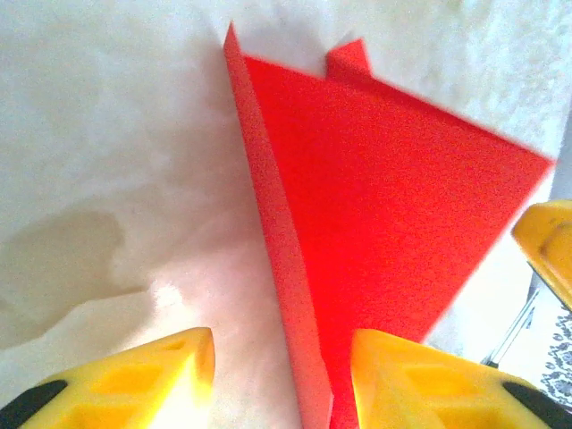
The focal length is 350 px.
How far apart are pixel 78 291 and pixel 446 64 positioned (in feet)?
0.664

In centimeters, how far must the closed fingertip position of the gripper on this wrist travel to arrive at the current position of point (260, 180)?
4.7

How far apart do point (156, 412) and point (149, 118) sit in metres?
0.066

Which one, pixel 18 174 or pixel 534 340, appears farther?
pixel 534 340

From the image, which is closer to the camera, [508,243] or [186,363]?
[186,363]

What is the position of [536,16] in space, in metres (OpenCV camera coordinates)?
(0.204, -0.160, 0.277)

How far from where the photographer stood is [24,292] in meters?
0.077

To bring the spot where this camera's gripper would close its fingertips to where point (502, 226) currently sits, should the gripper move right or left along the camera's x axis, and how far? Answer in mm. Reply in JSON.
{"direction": "right", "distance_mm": 57}

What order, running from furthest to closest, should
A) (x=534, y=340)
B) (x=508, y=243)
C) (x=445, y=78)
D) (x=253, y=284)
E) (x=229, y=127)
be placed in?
(x=534, y=340)
(x=508, y=243)
(x=445, y=78)
(x=253, y=284)
(x=229, y=127)

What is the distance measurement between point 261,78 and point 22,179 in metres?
0.061

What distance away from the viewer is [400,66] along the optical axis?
0.160m

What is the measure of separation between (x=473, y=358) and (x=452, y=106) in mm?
309

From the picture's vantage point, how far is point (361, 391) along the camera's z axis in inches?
3.40

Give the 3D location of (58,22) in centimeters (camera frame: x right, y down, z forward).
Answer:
(-4.5, -4.0, 7.1)

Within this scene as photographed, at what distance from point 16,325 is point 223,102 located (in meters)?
0.075

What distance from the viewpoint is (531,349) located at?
2.034 ft

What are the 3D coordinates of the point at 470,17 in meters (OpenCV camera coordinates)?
(0.108, -0.114, 0.197)

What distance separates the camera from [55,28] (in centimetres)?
7.1

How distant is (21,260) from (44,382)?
0.027 meters

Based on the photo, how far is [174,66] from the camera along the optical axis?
0.292ft

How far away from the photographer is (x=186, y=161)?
97 mm

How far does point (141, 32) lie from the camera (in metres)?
0.082

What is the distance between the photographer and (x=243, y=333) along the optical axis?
12.8cm

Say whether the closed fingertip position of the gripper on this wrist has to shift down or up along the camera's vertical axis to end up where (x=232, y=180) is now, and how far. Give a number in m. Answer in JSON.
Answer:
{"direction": "up", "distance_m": 0.046}

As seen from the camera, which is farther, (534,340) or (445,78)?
(534,340)

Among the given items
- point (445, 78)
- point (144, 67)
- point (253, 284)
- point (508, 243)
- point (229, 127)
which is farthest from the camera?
point (508, 243)

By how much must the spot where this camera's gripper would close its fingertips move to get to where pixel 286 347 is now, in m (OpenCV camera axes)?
(0.002, 0.020, 0.053)
